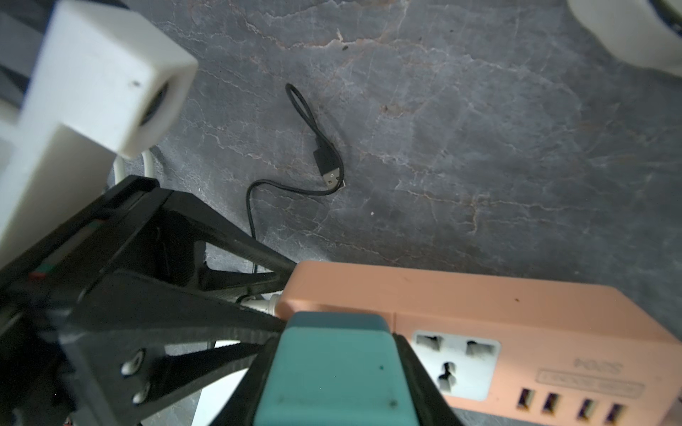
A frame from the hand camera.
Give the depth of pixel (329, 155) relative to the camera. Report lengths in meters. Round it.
0.16 meters
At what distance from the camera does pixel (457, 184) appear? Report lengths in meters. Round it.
0.14 meters
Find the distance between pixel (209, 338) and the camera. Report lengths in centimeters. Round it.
9 centimeters
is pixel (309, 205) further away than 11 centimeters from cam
yes
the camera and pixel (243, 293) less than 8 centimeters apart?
no
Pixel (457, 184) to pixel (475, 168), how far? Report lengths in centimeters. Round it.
1 centimeter
